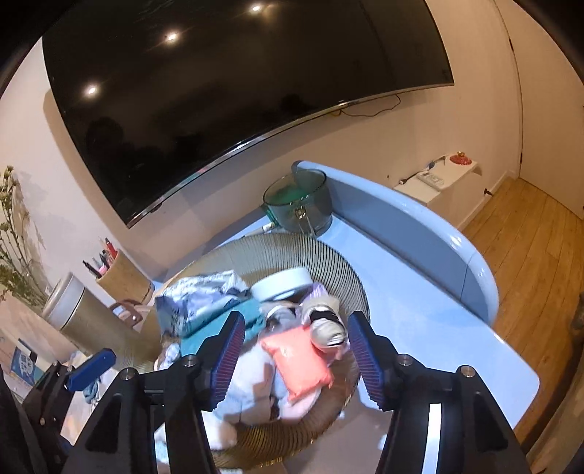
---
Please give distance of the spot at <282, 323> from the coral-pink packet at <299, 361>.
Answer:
~3.7 cm
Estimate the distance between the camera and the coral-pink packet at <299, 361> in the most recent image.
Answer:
~17.2 cm
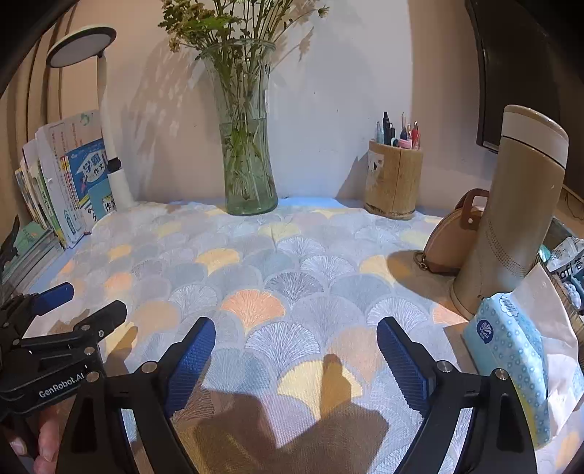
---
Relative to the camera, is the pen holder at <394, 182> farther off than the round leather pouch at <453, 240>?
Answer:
yes
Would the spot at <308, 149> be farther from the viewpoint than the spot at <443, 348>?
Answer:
yes
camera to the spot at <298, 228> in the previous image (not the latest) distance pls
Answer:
~34.0 cm
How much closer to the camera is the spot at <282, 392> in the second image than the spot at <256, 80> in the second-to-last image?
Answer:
14.7 cm
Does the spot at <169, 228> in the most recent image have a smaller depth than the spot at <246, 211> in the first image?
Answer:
yes
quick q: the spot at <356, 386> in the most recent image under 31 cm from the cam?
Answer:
yes
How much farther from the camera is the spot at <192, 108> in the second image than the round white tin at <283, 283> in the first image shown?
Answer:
11.2 cm
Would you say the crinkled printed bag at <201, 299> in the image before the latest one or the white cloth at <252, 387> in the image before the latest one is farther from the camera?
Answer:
the crinkled printed bag
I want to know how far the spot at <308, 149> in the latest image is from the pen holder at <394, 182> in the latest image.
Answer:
~16.7 cm
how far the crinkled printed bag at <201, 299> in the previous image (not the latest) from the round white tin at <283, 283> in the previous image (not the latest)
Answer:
~8.8 cm
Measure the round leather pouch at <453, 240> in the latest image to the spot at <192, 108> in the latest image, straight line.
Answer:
~48.4 cm
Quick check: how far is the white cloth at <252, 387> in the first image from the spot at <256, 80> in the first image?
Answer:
~42.3 cm
